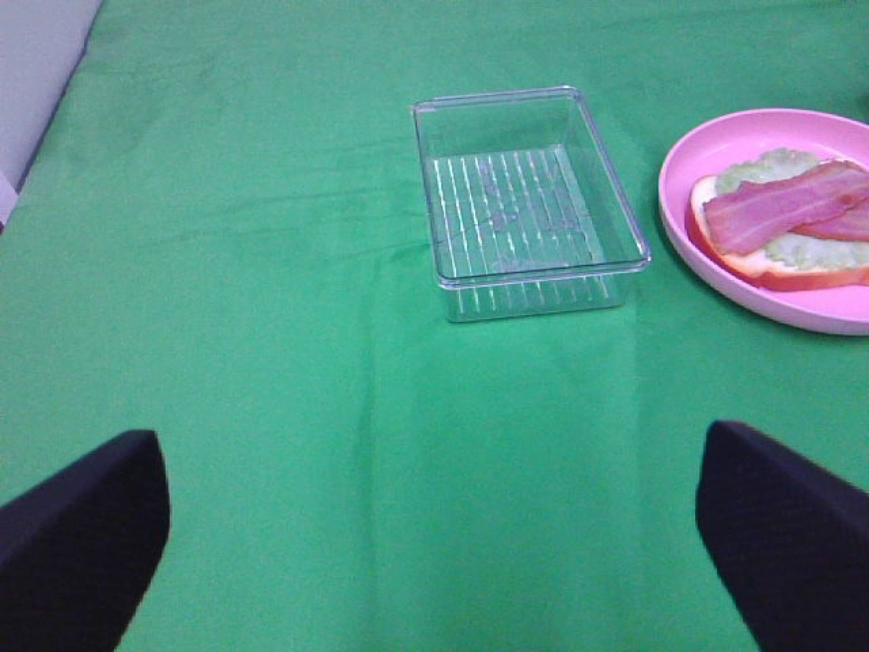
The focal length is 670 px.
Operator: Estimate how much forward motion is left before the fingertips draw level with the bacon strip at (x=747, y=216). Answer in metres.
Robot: 0.343 m
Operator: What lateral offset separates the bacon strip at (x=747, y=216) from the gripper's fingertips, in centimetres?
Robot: Right by 21.9 cm
